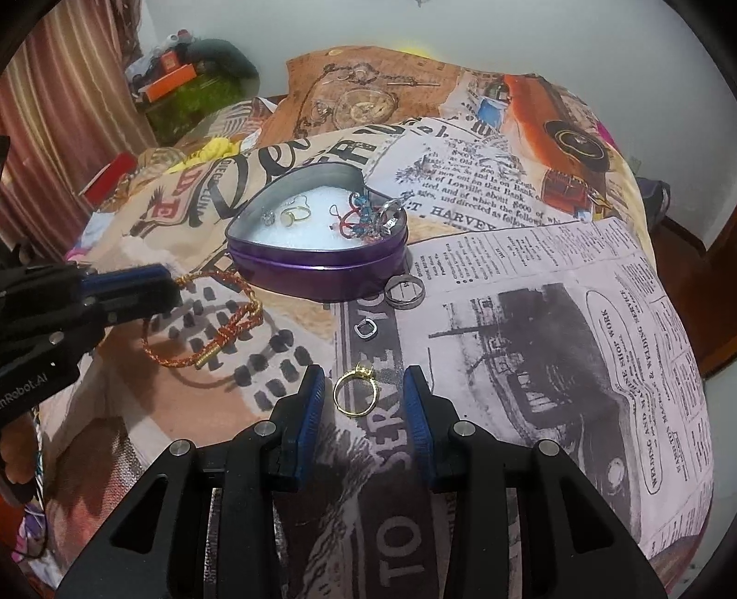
As far as I can tell, the point at (x=389, y=207) is 6.3 inches from the camera.
Relative to the camera, the point at (x=449, y=104) sits at a depth of 15.1 inches.
The point at (x=260, y=137) appears at a camera distance of 21.1 inches.
The depth of the point at (x=218, y=392) is 4.4 inches.
Measured from the camera, the point at (x=274, y=135) is 20.2 inches away.
